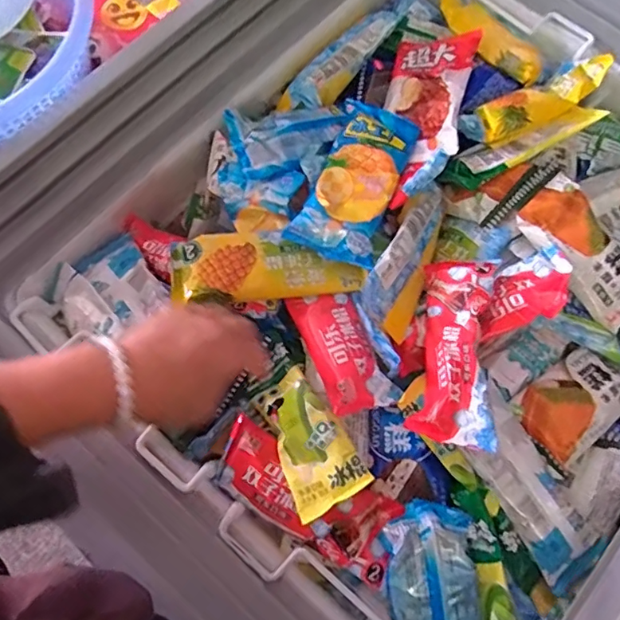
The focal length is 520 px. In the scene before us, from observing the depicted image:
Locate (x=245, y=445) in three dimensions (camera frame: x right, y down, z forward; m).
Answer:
(-0.058, 0.122, 0.469)

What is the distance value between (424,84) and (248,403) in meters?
0.411

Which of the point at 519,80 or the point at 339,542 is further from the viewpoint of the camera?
the point at 519,80

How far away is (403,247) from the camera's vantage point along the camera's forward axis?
1.685ft

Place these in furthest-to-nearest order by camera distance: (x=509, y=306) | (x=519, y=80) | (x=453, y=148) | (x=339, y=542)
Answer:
(x=519, y=80)
(x=453, y=148)
(x=509, y=306)
(x=339, y=542)

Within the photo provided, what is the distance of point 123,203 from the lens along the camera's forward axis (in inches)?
21.85

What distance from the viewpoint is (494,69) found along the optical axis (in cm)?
61.1

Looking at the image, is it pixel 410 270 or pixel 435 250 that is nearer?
pixel 410 270

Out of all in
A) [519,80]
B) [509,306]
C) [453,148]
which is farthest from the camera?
[519,80]

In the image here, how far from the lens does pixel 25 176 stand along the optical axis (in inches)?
19.35

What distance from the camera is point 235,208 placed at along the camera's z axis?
1.814 feet

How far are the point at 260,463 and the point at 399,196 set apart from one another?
0.976ft

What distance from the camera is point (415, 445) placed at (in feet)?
1.570

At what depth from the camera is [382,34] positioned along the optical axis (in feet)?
2.072

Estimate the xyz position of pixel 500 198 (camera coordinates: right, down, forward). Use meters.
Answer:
(0.203, -0.119, 0.554)

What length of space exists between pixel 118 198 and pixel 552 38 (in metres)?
0.537

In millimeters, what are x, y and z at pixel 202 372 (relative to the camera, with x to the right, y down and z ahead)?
(-76, 44, 367)

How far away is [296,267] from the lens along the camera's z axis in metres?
0.505

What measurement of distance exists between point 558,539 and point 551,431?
3.56 inches

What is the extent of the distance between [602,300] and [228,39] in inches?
18.62

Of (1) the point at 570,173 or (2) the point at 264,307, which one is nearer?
(2) the point at 264,307

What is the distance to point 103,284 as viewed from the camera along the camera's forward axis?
0.542 m

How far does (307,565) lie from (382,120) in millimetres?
456
